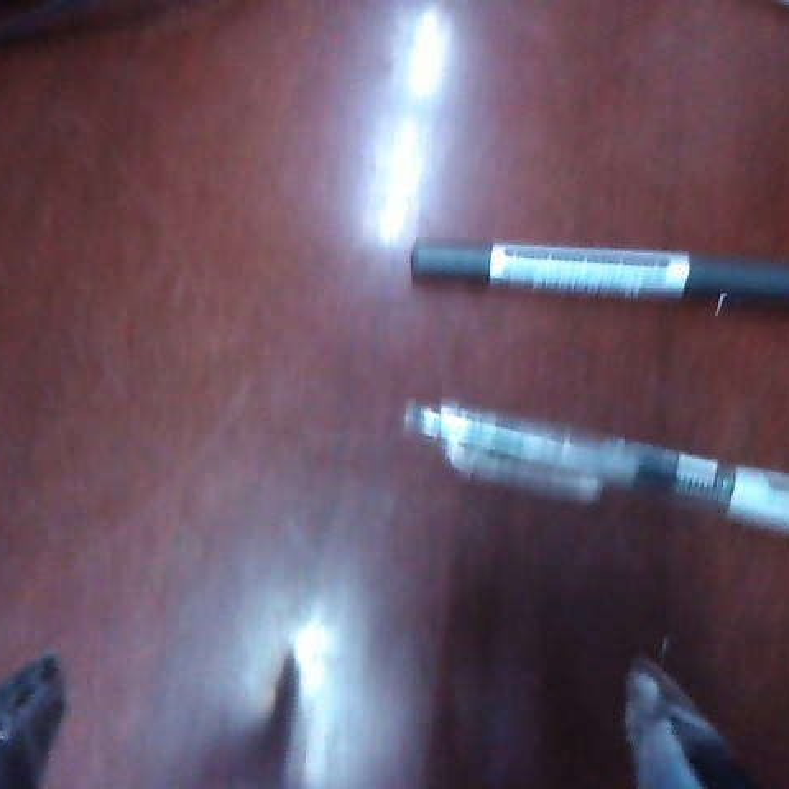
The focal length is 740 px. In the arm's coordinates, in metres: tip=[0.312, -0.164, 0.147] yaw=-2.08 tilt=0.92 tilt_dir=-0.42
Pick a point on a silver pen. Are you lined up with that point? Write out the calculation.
Silver pen: at (536, 456)
Going straight down, the gripper lands at: (416, 707)
Gap right in the image ≈ 0.031 m
Gap up in the image ≈ 0.063 m
Image right, in the arm's axes = (cos(yaw), sin(yaw)) = (cos(-2.08), sin(-2.08)) = (-0.487, -0.873)
Image up, in the arm's axes = (-sin(yaw), cos(yaw)) = (0.873, -0.487)
Move = gap right × image right + gap up × image up = 0.031 × (-0.487, -0.873) + 0.063 × (0.873, -0.487) = (0.040, -0.058) m
New position = tip + move = (0.312, -0.164) + (0.040, -0.058) = (0.352, -0.222) m
Distance to move = √(0.040² + (-0.058)²) = 0.070 m
Lined up (within 0.02 m)? 0.070 ≥ 0.02, so no
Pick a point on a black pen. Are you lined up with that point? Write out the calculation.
Black pen: at (576, 270)
Going straight down, the gripper lands at: (416, 707)
Gap right in the image ≈ 0.044 m
Gap up in the image ≈ 0.118 m
Image right, in the arm's axes = (cos(yaw), sin(yaw)) = (cos(-2.08), sin(-2.08)) = (-0.487, -0.873)
Image up, in the arm's axes = (-sin(yaw), cos(yaw)) = (0.873, -0.487)
Move = gap right × image right + gap up × image up = 0.044 × (-0.487, -0.873) + 0.118 × (0.873, -0.487) = (0.082, -0.096) m
New position = tip + move = (0.312, -0.164) + (0.082, -0.096) = (0.394, -0.260) m
Distance to move = √(0.082² + (-0.096)²) = 0.126 m
Lined up (within 0.02 m)? 0.126 ≥ 0.02, so no
